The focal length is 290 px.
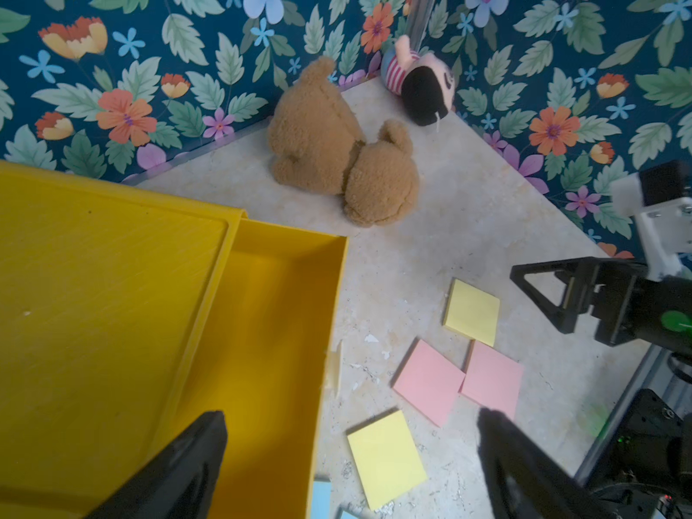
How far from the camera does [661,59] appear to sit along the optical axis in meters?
0.411

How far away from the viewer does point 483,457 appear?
0.092m

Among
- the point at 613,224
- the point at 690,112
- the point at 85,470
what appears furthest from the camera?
the point at 613,224

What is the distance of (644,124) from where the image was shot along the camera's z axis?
0.459m

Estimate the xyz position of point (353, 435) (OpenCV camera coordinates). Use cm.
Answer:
(0.9, 20.7, 36.2)

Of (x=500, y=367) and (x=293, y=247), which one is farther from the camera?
(x=500, y=367)

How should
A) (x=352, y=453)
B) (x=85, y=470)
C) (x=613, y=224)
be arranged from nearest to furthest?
(x=85, y=470), (x=352, y=453), (x=613, y=224)

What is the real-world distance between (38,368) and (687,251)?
440 millimetres

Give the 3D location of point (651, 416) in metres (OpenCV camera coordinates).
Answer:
(0.448, 0.216, 0.405)

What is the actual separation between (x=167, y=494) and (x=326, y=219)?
439mm

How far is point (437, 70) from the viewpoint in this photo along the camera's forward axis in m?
0.521

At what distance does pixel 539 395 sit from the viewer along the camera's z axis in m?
0.413

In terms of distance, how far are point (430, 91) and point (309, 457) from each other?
0.566m

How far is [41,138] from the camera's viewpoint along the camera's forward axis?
390 millimetres

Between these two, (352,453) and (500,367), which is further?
(500,367)

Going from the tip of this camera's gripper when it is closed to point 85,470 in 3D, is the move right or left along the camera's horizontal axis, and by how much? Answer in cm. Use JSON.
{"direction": "left", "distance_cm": 13.6}

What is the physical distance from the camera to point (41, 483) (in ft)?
0.481

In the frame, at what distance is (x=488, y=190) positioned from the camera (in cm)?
56.5

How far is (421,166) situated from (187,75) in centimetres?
41.4

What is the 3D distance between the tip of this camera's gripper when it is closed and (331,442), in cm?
31.3

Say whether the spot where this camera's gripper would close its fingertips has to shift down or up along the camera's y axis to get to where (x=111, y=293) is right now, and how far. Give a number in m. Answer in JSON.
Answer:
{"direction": "up", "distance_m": 0.031}

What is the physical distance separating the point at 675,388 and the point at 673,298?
394mm

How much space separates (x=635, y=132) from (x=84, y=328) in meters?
0.750

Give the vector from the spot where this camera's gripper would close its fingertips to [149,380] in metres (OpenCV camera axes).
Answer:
(-0.116, 0.014, 0.076)

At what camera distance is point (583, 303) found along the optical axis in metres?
0.236

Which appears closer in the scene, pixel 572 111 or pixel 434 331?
pixel 434 331

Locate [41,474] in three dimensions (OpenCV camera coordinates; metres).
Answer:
(-0.151, 0.100, 0.148)
